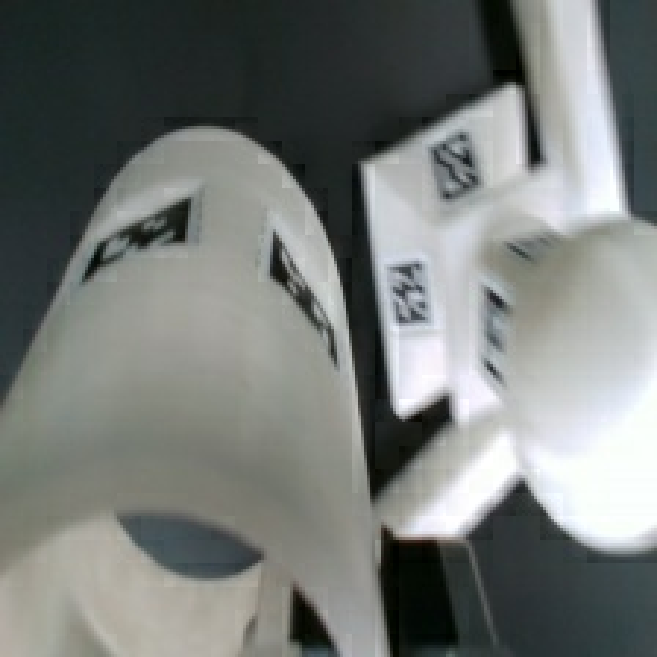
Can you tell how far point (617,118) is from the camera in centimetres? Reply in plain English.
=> About 26.2 cm from the camera.
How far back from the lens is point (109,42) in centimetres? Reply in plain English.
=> It's about 21.2 cm away.
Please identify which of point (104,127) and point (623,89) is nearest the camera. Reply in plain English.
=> It's point (104,127).
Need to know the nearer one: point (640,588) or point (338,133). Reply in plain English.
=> Point (338,133) is closer to the camera.
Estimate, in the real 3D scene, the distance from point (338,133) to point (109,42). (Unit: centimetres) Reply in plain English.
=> Close to 10.9 cm.
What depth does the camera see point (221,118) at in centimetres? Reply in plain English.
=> Point (221,118) sits about 22.5 cm away.
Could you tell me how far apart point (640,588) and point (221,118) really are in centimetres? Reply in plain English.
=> I get 31.7 cm.
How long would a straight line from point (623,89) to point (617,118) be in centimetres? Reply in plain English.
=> 0.9 cm
